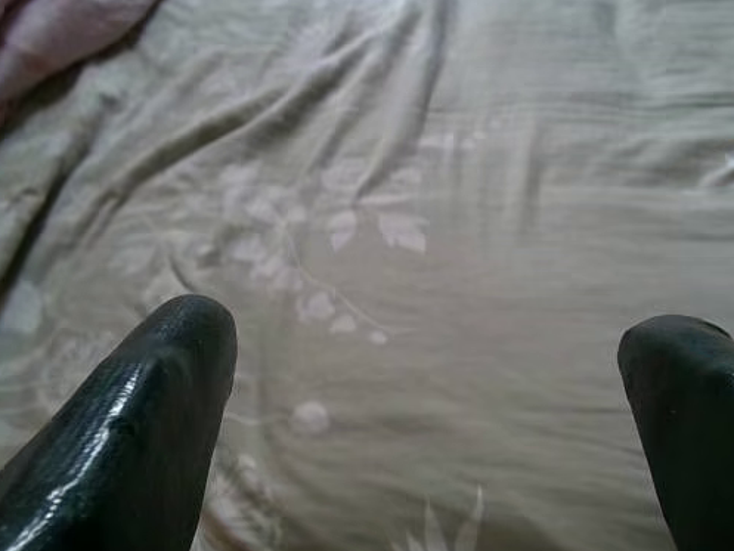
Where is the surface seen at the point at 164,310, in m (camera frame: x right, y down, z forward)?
(-0.032, 0.006, 0.095)

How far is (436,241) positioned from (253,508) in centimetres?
19.8

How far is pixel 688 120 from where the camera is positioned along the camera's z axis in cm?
44.0

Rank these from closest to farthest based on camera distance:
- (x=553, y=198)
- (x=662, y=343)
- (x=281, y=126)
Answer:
(x=662, y=343), (x=553, y=198), (x=281, y=126)

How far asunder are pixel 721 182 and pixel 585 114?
11.1cm

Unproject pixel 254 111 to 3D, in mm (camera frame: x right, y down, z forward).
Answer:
(-91, -132, 489)

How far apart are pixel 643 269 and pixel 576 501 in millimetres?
154

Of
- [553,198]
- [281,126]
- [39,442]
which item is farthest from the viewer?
[281,126]

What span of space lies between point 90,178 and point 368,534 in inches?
13.24

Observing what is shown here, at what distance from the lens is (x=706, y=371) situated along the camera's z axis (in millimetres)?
74

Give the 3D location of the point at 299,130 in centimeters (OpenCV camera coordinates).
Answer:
(-5.3, -11.3, 47.3)

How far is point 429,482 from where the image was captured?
296 mm

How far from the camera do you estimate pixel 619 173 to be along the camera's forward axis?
1.356 feet

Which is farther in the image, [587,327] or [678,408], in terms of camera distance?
[587,327]

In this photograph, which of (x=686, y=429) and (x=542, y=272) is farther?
(x=542, y=272)

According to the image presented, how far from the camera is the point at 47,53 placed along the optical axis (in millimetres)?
517

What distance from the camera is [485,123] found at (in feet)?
1.508

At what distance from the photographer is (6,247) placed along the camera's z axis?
418mm

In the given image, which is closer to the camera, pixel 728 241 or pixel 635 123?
pixel 728 241

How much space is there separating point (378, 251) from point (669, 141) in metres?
0.231

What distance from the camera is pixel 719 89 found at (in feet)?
1.499

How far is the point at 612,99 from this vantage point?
1.519ft

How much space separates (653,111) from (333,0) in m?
0.315
